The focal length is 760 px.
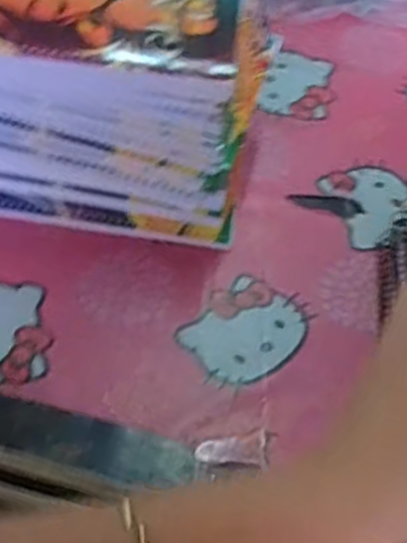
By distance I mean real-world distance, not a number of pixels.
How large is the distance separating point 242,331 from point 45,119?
0.654 feet

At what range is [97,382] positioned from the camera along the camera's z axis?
0.497 metres

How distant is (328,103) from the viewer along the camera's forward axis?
65.6 cm

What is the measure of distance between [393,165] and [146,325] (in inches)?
9.98

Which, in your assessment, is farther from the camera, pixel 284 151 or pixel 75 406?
pixel 284 151

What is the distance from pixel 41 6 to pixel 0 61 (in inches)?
1.98

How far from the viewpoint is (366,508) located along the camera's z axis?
260 mm

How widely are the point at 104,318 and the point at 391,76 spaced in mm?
350

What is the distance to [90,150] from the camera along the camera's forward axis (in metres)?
0.518

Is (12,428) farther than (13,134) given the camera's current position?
No

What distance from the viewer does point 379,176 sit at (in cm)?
61.5

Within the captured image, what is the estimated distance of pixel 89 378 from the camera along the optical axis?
0.498m

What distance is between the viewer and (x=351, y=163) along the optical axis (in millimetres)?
622

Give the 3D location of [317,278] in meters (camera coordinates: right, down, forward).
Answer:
(0.083, 0.005, 0.554)

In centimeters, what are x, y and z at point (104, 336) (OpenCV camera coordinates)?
(-6.8, 4.4, 51.6)

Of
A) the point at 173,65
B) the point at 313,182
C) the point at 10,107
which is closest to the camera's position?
the point at 173,65

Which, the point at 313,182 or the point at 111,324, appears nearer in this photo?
the point at 111,324

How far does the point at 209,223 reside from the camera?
0.567 m

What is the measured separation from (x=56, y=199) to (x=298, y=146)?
204mm

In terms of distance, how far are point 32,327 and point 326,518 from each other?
30.4 centimetres

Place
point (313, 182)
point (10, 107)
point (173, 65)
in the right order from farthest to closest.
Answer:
point (313, 182)
point (10, 107)
point (173, 65)

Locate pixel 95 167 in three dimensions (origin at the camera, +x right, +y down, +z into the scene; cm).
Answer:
(-7.5, -7.3, 52.4)

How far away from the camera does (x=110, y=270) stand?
543mm
